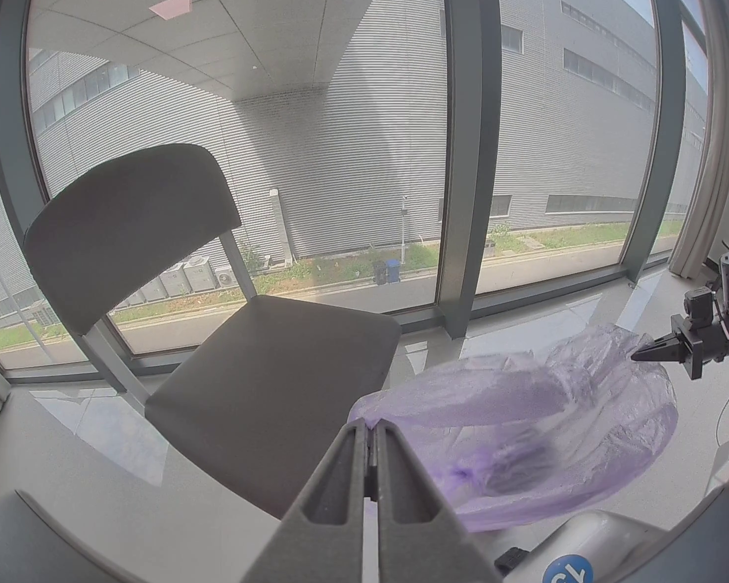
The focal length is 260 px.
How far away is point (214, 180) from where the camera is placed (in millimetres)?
441

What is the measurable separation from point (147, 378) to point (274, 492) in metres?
1.04

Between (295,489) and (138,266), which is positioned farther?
(138,266)

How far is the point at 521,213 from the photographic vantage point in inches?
36.27

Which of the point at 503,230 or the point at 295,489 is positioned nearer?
the point at 295,489

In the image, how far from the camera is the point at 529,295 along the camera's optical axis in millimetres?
1080

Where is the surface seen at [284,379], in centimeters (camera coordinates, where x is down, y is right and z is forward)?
(13.7, -12.6, 38.1)

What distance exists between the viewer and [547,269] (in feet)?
3.67

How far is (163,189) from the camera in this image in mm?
349

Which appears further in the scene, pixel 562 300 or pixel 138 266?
pixel 562 300

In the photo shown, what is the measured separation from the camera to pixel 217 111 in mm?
561

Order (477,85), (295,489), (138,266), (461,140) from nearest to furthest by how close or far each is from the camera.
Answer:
(295,489), (138,266), (477,85), (461,140)

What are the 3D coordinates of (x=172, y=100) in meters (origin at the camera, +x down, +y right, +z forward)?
(-0.536, -0.541, 0.506)

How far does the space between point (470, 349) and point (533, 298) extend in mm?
468

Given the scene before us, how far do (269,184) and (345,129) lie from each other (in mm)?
278

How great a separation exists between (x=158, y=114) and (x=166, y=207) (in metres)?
0.47

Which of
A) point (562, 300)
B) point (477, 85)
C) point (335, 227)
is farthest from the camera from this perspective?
point (562, 300)

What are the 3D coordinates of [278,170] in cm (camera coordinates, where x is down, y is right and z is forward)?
(-35.9, -25.7, 69.8)

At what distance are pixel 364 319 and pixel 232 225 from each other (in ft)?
1.13

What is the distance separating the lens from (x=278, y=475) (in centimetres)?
26.0

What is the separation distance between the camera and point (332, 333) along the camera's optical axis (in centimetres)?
46.0

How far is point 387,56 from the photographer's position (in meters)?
0.56

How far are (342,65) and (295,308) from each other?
66.9 cm
